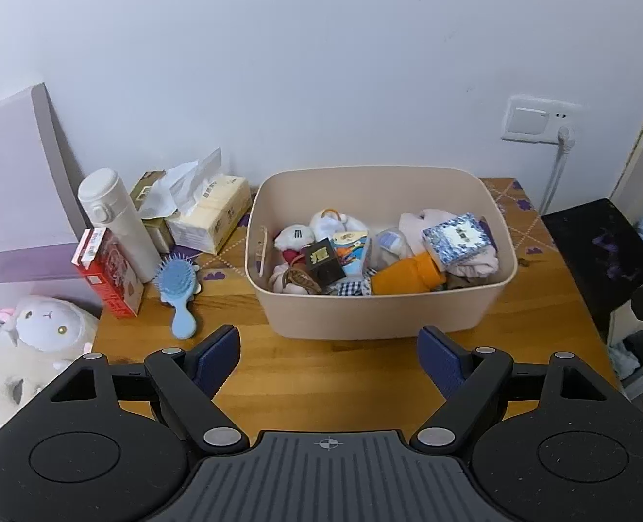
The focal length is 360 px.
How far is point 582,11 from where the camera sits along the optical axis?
0.37 meters

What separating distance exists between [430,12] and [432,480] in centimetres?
57.6

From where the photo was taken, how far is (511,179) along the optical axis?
663mm

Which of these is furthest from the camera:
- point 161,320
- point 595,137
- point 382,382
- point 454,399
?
point 595,137

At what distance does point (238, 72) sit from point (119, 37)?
22.8 cm

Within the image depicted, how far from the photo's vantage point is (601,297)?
1.810ft

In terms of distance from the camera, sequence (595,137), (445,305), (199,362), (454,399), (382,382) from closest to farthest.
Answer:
(454,399)
(199,362)
(445,305)
(382,382)
(595,137)

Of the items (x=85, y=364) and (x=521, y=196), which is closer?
(x=85, y=364)

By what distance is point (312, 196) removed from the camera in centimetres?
52.8

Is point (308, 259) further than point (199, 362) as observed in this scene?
Yes

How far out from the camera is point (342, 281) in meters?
0.43

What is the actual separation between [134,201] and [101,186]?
0.16 metres

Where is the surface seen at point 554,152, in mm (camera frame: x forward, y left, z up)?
(602, -469, 217)

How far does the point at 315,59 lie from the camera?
50.8cm

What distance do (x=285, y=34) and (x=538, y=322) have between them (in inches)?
22.69

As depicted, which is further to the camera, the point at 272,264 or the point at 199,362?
the point at 272,264

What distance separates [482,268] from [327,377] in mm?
231

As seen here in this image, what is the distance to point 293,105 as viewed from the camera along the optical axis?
22.50 inches

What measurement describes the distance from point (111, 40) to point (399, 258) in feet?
1.97

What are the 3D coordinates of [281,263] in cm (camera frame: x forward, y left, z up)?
(51.2, 5.6, -0.4)

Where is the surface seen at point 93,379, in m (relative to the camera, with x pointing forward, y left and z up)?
(0.082, 0.062, -0.033)

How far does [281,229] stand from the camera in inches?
21.47

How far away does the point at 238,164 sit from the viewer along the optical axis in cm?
65.9
